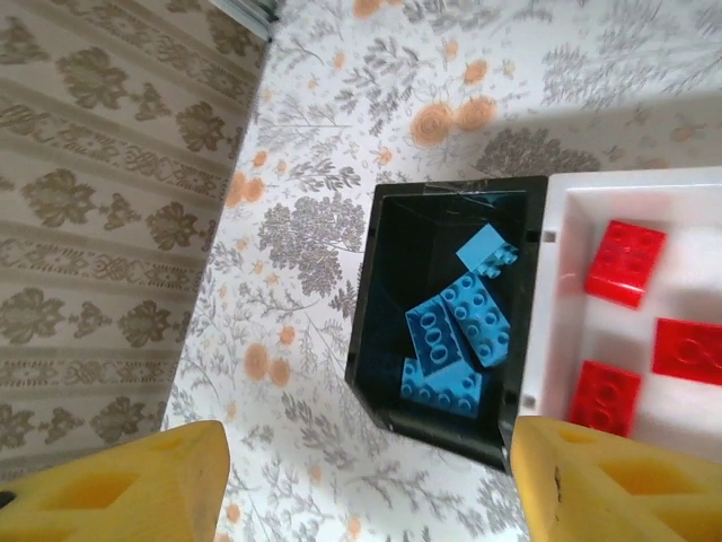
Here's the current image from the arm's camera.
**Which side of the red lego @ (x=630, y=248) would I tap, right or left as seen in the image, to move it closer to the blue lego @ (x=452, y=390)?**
right

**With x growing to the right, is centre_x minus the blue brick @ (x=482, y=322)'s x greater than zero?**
no

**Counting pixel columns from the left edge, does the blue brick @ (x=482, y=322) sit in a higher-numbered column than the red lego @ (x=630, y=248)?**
no

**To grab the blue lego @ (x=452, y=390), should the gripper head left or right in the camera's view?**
right

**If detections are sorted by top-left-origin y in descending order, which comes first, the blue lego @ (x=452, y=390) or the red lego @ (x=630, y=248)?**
the blue lego

